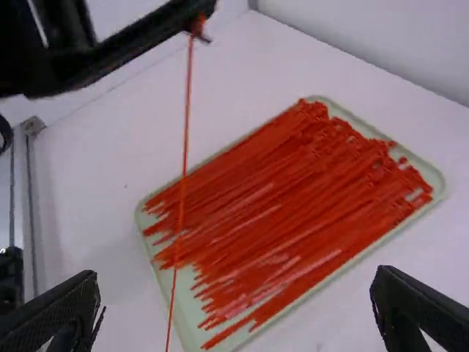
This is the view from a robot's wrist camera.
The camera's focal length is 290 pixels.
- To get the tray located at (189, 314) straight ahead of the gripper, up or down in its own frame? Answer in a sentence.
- For pointing at the tray located at (189, 314), the required vertical shift in the gripper's frame is down.
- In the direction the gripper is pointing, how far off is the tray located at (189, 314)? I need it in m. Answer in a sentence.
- In the pointing direction, the distance still to close between the jaws and the tray located at (189, 314) is 0.169 m.
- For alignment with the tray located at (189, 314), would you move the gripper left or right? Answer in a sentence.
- Horizontally, the tray located at (189, 314) is offset from the gripper to the left.
